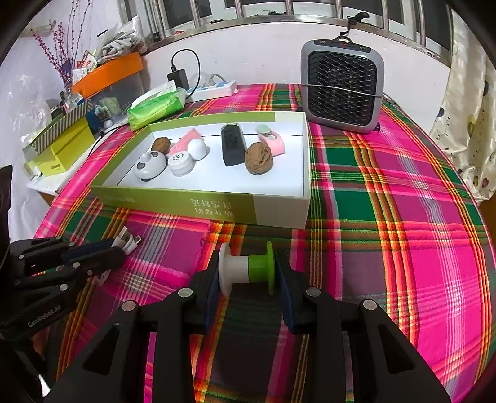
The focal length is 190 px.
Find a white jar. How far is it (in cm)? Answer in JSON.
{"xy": [180, 163], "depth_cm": 19.6}
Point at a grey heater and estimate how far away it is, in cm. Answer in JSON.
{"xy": [341, 87], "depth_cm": 18.8}
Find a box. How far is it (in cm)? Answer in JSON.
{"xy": [273, 208], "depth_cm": 13.0}
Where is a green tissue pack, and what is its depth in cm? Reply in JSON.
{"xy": [157, 107], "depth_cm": 35.0}
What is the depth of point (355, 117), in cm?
20.6
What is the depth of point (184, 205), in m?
0.15
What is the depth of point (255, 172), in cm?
18.4
